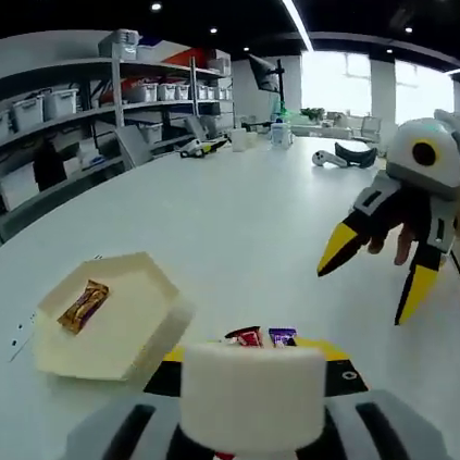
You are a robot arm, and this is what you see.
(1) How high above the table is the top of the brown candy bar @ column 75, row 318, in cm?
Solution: 2.5 centimeters.
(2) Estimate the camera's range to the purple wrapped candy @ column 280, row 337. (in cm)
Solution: 20.4 centimeters.
